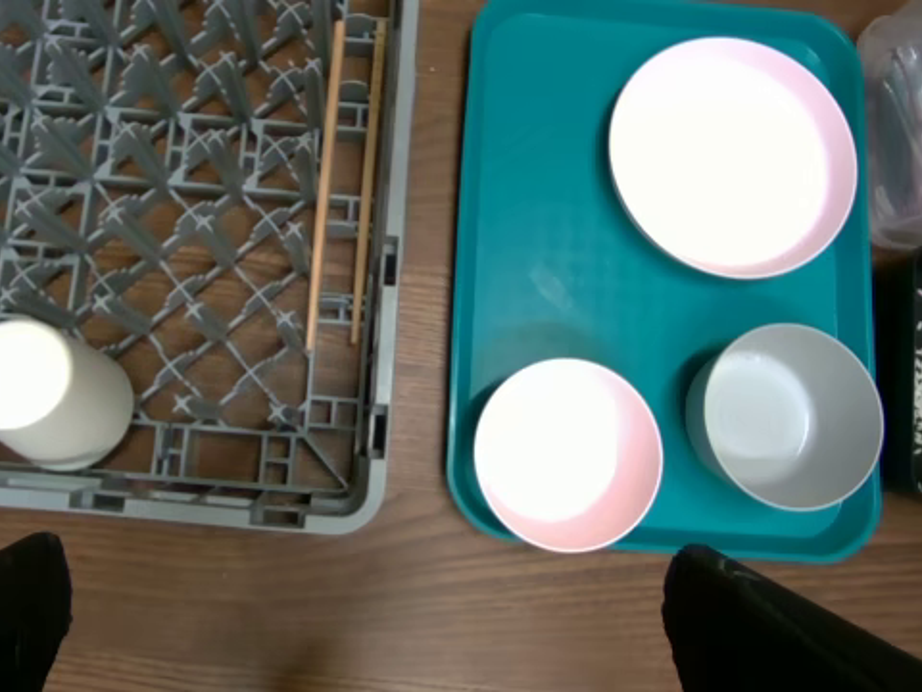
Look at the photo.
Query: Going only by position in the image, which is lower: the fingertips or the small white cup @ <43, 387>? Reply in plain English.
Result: The fingertips are lower in the image.
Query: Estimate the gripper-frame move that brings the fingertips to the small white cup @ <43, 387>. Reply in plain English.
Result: The hand-frame displacement from the fingertips to the small white cup @ <43, 387> is 159 mm to the left, 79 mm down and 192 mm forward.
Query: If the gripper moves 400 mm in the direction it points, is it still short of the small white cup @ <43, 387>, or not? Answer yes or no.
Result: No
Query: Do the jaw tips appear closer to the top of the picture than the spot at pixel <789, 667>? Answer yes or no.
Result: Yes.
